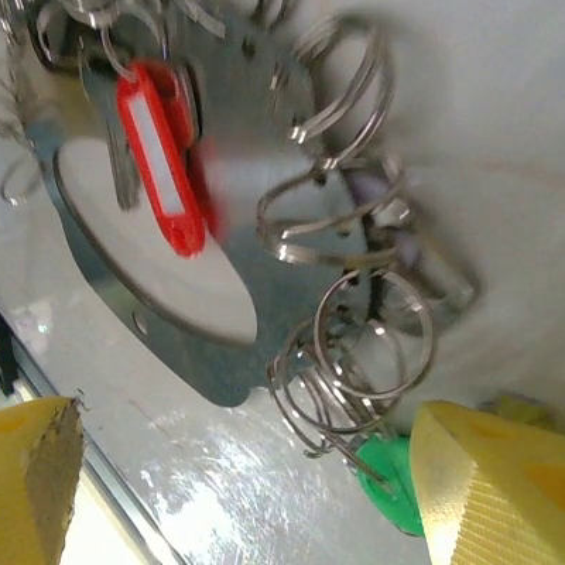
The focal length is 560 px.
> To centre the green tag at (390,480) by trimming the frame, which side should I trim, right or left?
Left.
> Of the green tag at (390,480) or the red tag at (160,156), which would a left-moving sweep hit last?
The red tag.
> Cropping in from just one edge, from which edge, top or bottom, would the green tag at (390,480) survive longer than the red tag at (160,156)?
Top.
